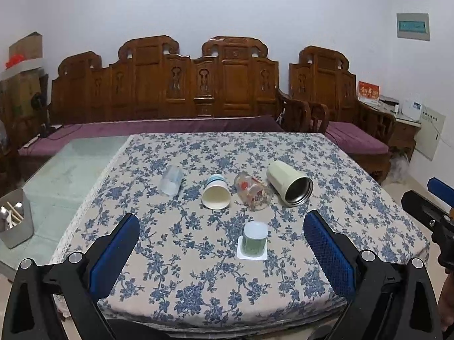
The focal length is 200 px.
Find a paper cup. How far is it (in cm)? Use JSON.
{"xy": [216, 196], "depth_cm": 49.9}
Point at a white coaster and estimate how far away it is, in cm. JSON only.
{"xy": [239, 255], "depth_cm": 38.3}
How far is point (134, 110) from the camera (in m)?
1.540
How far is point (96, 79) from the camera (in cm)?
145.0
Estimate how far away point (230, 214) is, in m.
0.492
